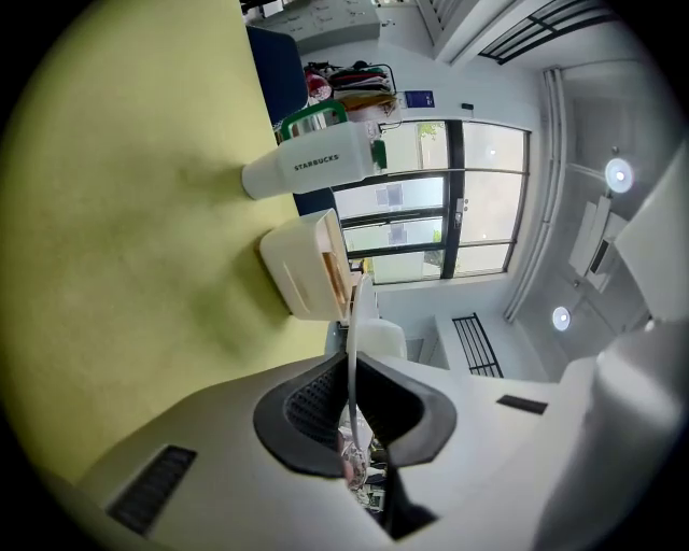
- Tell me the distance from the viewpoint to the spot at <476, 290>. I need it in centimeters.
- Roughly 361.8cm.
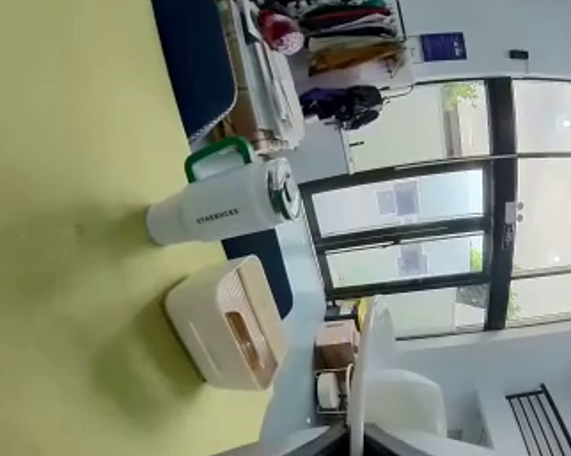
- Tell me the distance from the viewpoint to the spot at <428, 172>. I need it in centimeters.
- Roughly 297.0cm.
